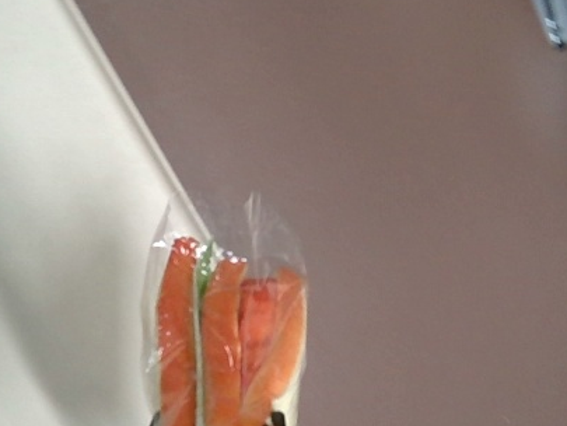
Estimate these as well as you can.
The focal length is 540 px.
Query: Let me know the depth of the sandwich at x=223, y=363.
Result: 140 mm
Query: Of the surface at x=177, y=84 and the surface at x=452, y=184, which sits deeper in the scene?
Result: the surface at x=452, y=184
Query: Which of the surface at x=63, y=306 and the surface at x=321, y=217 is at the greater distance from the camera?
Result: the surface at x=321, y=217
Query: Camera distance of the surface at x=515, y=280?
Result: 466 mm
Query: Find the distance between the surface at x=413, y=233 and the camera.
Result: 429 mm
